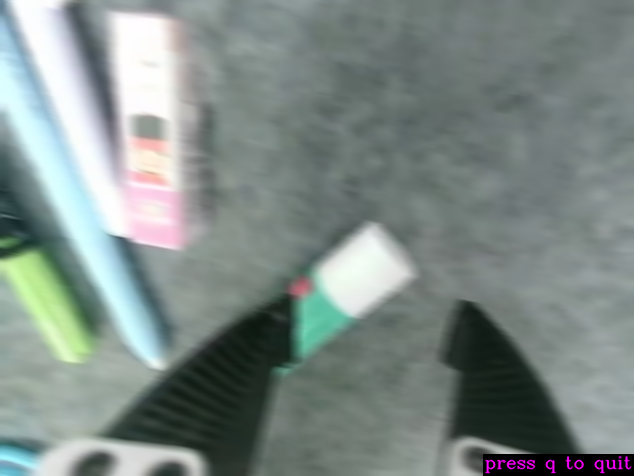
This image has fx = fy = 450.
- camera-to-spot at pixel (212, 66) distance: 12 cm.
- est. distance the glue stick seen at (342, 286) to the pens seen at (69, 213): 8 cm.
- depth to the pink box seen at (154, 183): 12 cm.
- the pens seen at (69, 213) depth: 13 cm.
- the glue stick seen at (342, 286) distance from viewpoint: 13 cm.
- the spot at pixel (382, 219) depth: 14 cm.
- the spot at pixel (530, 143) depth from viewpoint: 13 cm.
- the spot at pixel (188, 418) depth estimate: 8 cm.
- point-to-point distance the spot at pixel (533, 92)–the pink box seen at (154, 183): 10 cm.
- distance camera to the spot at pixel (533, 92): 12 cm.
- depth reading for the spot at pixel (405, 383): 16 cm.
